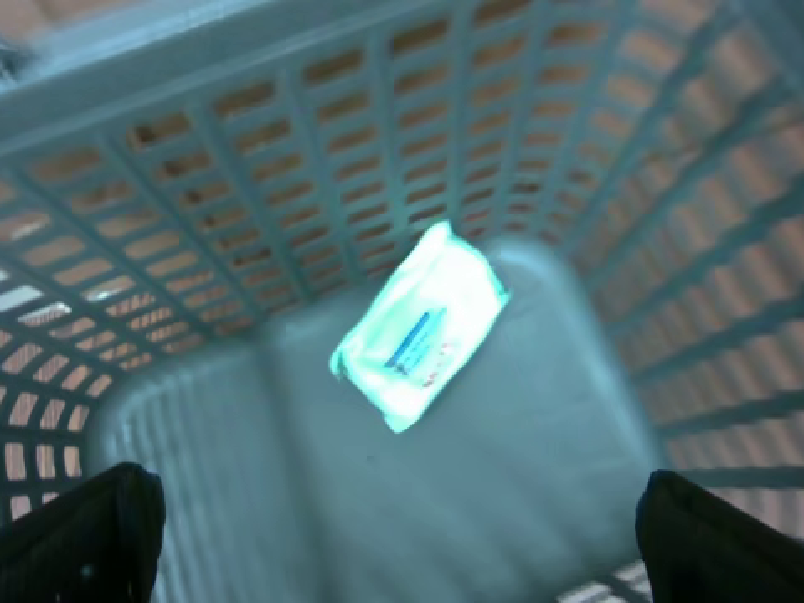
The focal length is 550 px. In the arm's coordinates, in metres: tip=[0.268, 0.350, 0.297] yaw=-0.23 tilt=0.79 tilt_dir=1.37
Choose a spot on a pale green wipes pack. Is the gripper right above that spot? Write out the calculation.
Pale green wipes pack: at (414, 340)
Where the gripper would land: (405, 491)
Error right in the picture ≈ 0.005 m
Error up in the picture ≈ 0.092 m
Picture right, in the arm's axes = (cos(yaw), sin(yaw)) = (cos(-0.23), sin(-0.23)) = (0.974, -0.228)
Picture up, in the arm's axes = (-sin(yaw), cos(yaw)) = (0.228, 0.974)
Move = error right × picture right + error up × picture up = 0.005 × (0.974, -0.228) + 0.092 × (0.228, 0.974) = (0.026, 0.088) m
Goal = tip + move = (0.268, 0.350) + (0.026, 0.088) = (0.294, 0.438) m
Distance to move = √(0.026² + 0.088²) = 0.092 m
Lined up (within 0.02 m)? 0.092 ≥ 0.02, so no
